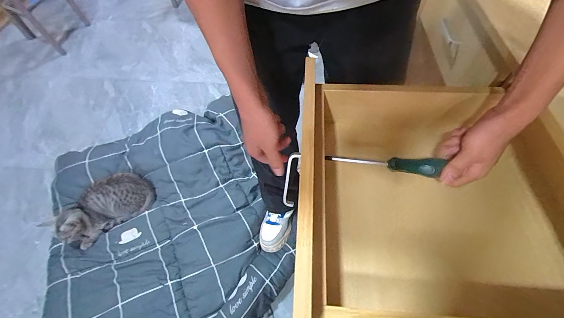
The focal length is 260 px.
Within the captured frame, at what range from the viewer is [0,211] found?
0.994 metres

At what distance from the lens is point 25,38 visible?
1.509 metres

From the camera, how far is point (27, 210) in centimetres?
99.3

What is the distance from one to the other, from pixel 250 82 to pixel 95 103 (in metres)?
1.316

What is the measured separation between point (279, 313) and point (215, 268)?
25.5cm

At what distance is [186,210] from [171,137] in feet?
0.953

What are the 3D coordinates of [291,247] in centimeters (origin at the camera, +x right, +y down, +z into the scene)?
(3.1, 29.5, 88.6)

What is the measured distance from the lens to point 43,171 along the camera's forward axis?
1.110 metres

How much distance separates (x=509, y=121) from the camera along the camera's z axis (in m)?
0.326

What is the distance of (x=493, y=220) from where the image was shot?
40.4 cm

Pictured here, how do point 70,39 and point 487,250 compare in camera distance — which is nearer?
point 487,250

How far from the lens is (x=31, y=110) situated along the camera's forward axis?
1263 millimetres

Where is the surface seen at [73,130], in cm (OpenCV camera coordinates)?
(-97.2, -13.3, 123.1)

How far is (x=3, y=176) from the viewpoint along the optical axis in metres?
1.087

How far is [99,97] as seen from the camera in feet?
4.394

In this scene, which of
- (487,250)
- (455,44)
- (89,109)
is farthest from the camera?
(89,109)

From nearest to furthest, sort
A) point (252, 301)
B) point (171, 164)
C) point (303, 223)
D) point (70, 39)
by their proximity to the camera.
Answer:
1. point (303, 223)
2. point (252, 301)
3. point (171, 164)
4. point (70, 39)

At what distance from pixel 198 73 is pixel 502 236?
1407 millimetres

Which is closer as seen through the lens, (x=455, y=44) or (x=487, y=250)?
(x=487, y=250)

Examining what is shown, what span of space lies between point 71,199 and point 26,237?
0.182m

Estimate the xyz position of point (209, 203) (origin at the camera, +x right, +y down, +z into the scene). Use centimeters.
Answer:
(-26.1, 15.9, 94.9)

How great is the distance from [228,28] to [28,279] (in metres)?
1.137

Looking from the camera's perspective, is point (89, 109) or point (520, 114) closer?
point (520, 114)
